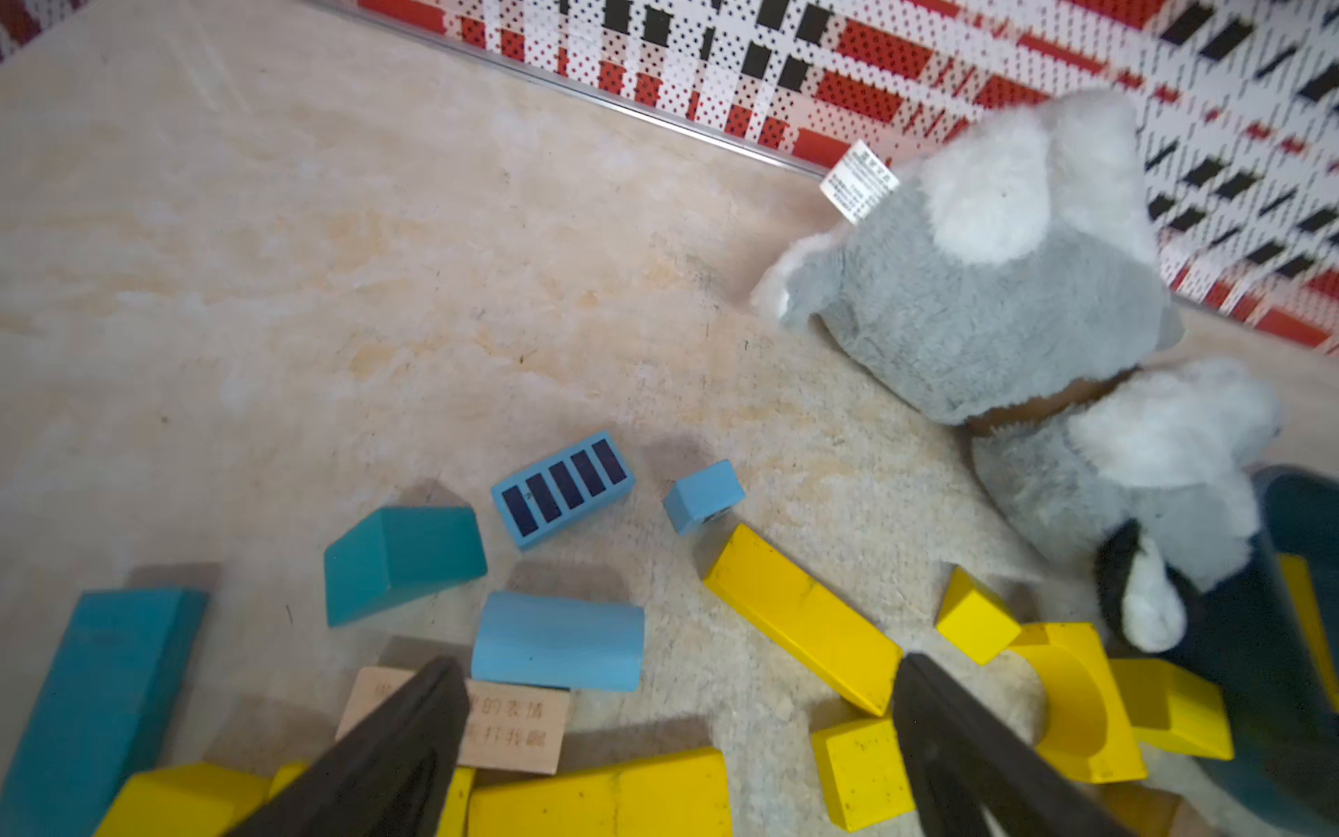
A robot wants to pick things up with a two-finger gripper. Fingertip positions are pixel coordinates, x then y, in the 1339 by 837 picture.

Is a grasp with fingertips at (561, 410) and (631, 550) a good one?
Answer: Yes

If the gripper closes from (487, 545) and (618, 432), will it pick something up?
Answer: Yes

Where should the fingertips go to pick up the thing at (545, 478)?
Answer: [[540, 445], [592, 545]]

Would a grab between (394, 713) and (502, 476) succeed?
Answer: No

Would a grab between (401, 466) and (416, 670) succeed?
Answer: Yes

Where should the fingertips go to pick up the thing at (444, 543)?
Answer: [[394, 496], [413, 632]]

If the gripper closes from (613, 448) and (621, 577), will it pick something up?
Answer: No

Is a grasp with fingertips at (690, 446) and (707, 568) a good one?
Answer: Yes

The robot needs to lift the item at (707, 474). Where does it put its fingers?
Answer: [[679, 465], [716, 548]]

